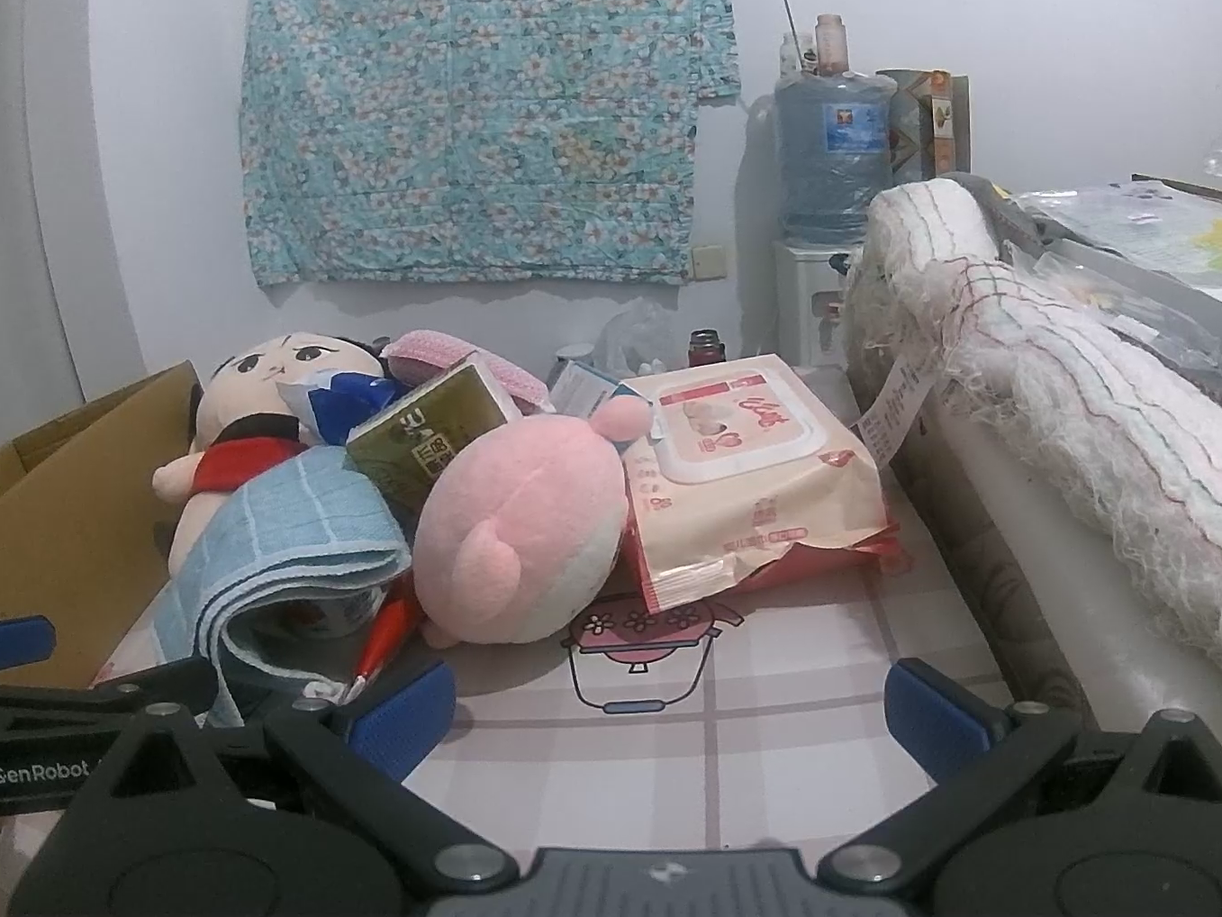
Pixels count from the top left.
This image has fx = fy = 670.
Side to side, the width of the pink plush at pixel x=520, y=527 is about 3 in.
From where the picture was taken, the pink plush at pixel x=520, y=527 is about 10 in away.
